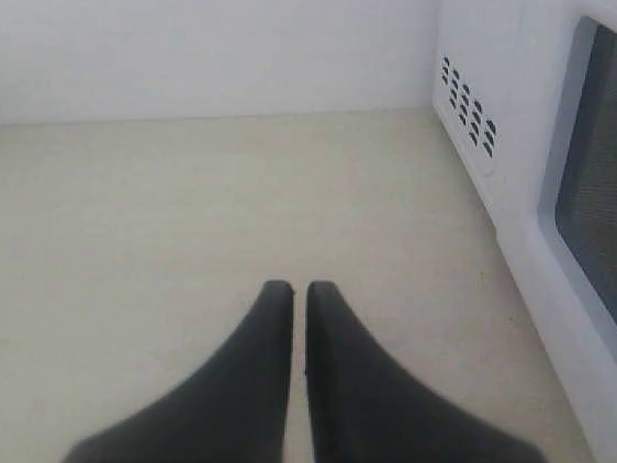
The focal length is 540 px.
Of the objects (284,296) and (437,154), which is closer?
(284,296)

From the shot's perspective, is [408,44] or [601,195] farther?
[408,44]

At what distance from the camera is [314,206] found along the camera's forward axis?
50.0 cm

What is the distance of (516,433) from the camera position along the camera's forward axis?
308 millimetres

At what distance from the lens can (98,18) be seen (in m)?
0.580

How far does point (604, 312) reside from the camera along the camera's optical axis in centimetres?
27.1

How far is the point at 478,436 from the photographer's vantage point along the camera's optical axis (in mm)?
62

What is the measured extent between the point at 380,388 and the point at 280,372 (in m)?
0.016

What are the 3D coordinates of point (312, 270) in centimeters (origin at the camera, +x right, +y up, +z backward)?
(0.3, -3.1, -42.8)

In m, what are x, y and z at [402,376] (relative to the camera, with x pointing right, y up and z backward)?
(0.014, -0.021, -0.080)

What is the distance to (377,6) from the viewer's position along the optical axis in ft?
1.854

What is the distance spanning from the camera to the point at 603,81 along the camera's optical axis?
270 millimetres

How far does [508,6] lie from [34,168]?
1.631 feet

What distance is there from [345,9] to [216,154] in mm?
210

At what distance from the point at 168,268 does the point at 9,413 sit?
0.147 metres

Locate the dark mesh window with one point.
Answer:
(616, 209)

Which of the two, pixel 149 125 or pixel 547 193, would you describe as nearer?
pixel 547 193

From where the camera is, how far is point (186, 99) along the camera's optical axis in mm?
641
